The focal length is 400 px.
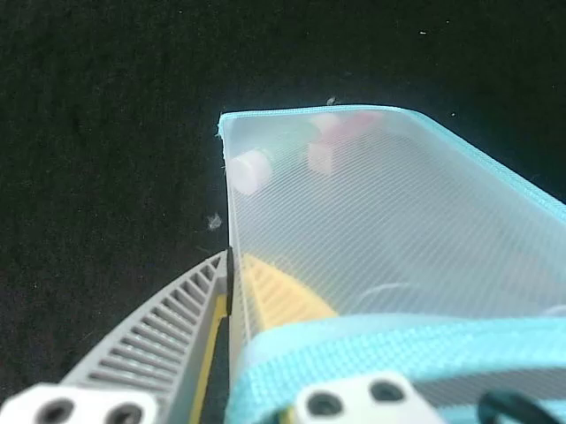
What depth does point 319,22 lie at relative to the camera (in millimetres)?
252

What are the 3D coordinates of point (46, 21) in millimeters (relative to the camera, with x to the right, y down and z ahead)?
(-140, -115, 249)

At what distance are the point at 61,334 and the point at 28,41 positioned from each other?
182 mm

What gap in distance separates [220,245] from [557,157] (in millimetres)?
219

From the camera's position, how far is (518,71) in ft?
0.835

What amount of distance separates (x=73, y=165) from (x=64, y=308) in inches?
3.47

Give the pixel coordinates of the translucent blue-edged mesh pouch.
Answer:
(380, 230)

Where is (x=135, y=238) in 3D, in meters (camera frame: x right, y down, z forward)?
(-0.084, 0.020, 0.248)

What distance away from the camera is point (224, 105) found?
24.9cm

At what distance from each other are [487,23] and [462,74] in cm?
3.7

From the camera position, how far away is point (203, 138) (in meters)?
0.248

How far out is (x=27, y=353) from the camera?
248 mm

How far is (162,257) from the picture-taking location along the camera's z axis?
24.8cm

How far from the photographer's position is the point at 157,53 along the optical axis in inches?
9.82

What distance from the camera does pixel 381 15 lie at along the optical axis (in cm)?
25.3
